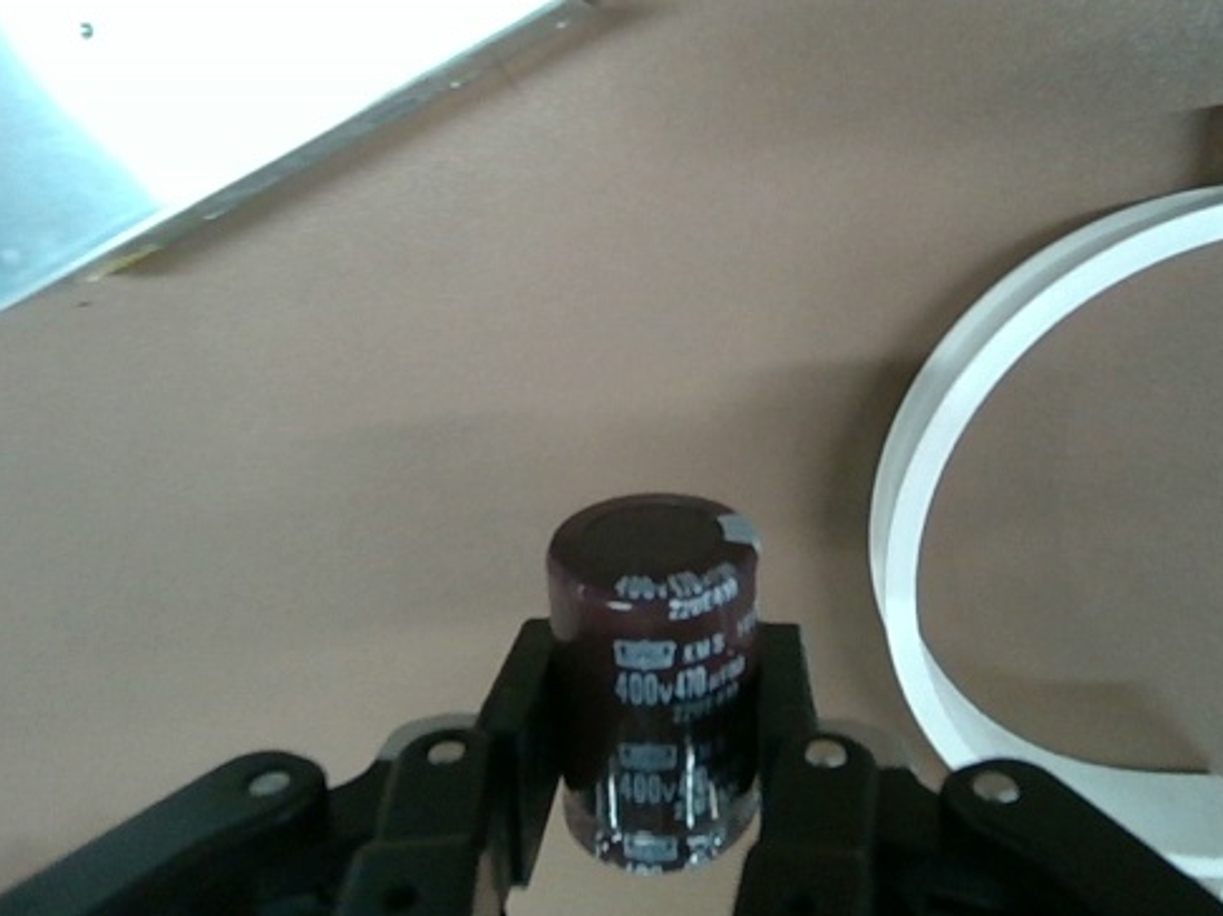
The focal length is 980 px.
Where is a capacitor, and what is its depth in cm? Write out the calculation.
Position in the image: (653, 572)
Endpoints: (653, 497), (653, 871)
Span in the image = 871 - 497 = 374 px
Physical span ≈ 5.1 cm
Depth = focal length · physical span / span in the image = 980 · 5.1 / 374 = 13.4 cm
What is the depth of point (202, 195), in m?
0.179
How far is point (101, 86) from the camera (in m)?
0.173
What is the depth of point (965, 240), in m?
0.215
